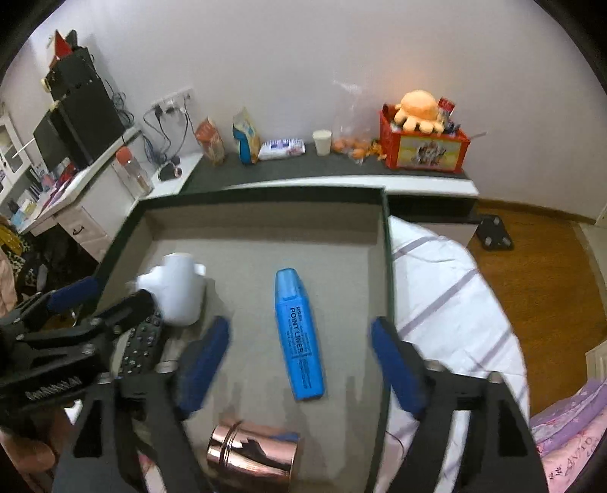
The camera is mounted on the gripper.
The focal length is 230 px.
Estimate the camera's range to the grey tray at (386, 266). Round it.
Roughly 6 inches from the viewpoint.
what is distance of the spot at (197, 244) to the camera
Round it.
I'd estimate 10 inches.
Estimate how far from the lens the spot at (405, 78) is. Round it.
The camera is 25 inches from the spot at (405, 78).
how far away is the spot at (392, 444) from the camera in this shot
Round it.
Around 5 inches.
